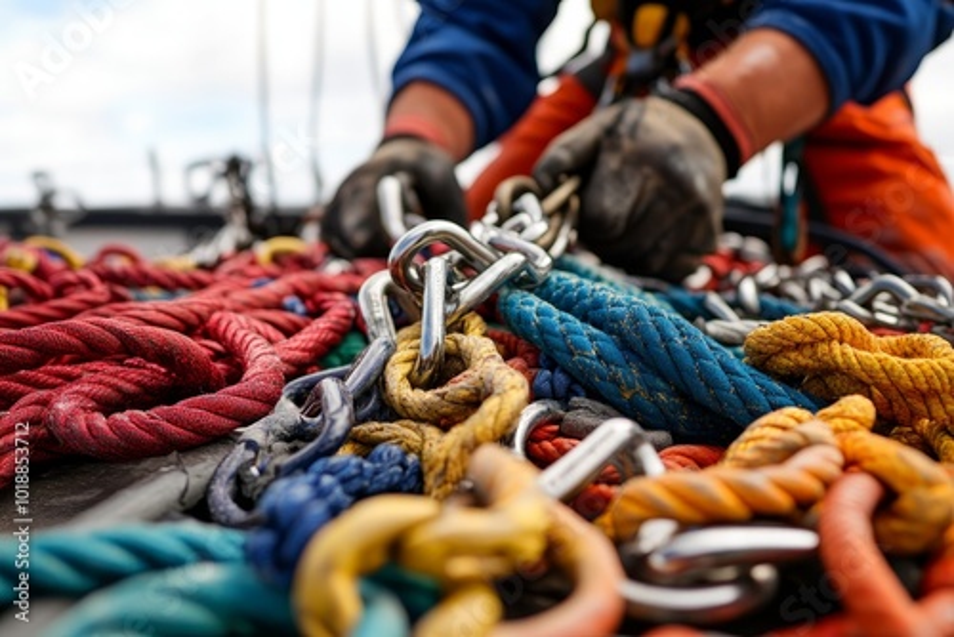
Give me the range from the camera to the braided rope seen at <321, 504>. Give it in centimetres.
Estimated at 54.7 centimetres.
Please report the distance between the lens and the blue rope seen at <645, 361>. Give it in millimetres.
Somewhere near 756 millimetres.
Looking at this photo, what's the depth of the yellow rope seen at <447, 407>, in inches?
That's 27.5 inches.
